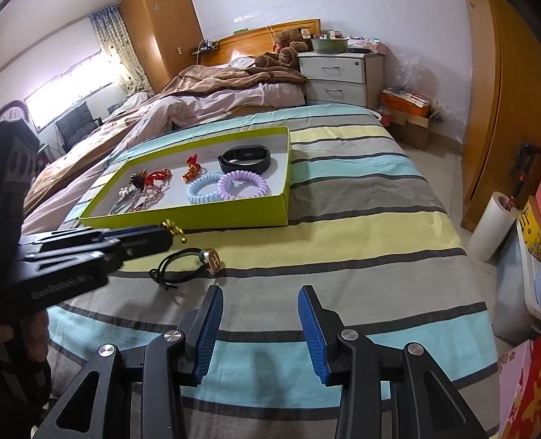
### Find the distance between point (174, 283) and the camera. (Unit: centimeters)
approximately 17.2 centimeters

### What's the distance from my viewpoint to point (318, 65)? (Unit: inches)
approximately 40.4 inches

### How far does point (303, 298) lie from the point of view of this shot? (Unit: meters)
approximately 0.108 meters

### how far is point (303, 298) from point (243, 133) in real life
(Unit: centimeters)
approximately 24.9 centimeters

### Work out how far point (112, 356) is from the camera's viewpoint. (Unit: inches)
approximately 2.1 inches

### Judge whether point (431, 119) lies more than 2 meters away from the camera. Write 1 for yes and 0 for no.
0

